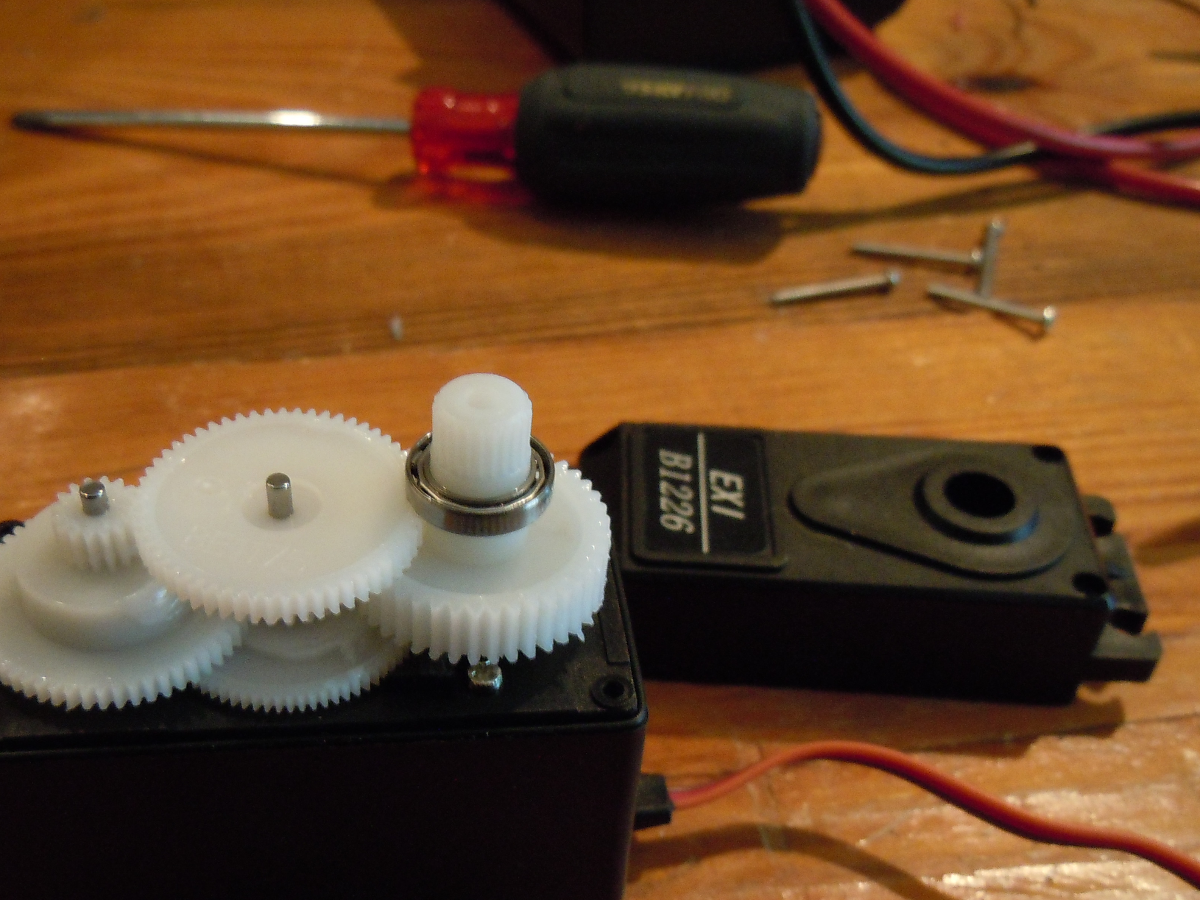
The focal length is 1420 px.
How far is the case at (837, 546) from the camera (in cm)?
17.0
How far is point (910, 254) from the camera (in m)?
0.232
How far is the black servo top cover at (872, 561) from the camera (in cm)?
17.0
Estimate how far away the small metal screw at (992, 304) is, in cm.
22.1
